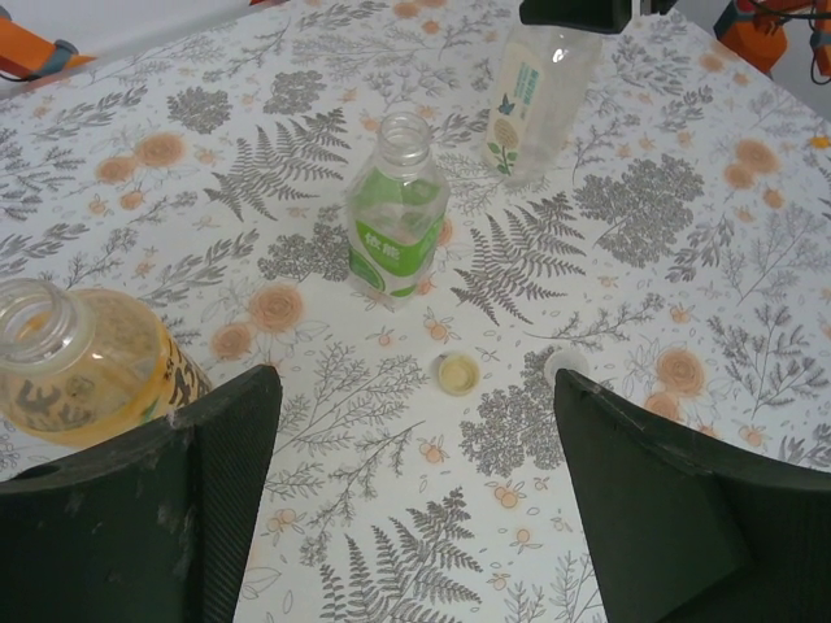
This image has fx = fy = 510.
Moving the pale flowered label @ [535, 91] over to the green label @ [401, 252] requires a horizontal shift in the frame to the left.
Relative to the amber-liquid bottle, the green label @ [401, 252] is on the right in the image.
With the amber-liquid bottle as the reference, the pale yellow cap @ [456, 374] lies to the right in the picture.
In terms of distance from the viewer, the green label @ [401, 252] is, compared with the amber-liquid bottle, farther.
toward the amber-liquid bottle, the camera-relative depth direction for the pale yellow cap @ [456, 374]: closer
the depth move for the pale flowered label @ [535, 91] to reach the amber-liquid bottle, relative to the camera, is closer
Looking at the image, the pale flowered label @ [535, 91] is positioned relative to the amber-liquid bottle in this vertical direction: up.
